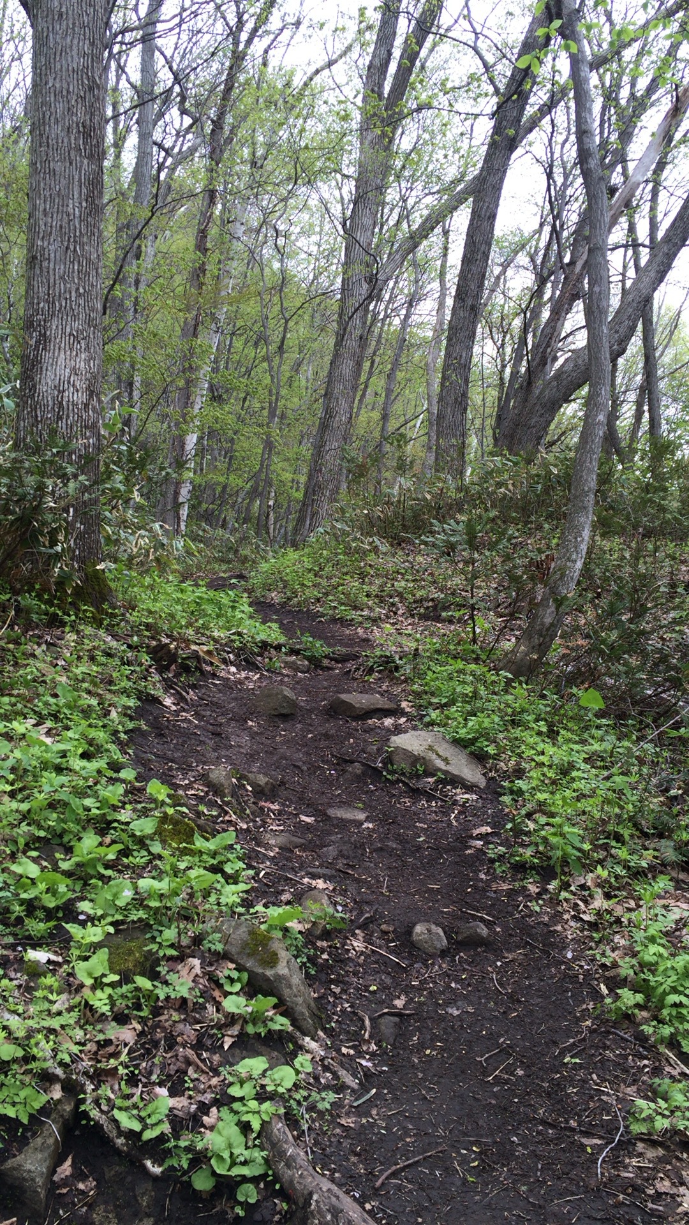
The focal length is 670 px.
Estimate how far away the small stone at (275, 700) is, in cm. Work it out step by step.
Endpoints: (253, 700), (297, 700)
Actual size: about 35.2 cm
Size in pixels = 297 - 253 = 44 px
Distance = focal length * actual size / size in pixels = 670 * 35.2 / 44 = 536.0 cm
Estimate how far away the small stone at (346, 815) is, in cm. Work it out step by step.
Endpoints: (325, 811), (367, 817)
Actual size: about 25.4 cm
Size in pixels = sqrt((367 - 325)^2 + (817 - 811)^2) = 42 px
Distance = focal length * actual size / size in pixels = 670 * 25.4 / 42 = 405.2 cm
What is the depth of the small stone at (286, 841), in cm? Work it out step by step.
Endpoints: (266, 839), (305, 843)
Actual size: about 20.9 cm
Size in pixels = sqrt((305 - 266)^2 + (843 - 839)^2) = 39 px
Distance = focal length * actual size / size in pixels = 670 * 20.9 / 39 = 359.1 cm
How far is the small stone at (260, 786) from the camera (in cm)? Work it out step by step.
Endpoints: (238, 777), (278, 788)
Actual size: about 24.7 cm
Size in pixels = sqrt((278 - 238)^2 + (788 - 777)^2) = 41 px
Distance = focal length * actual size / size in pixels = 670 * 24.7 / 41 = 403.6 cm
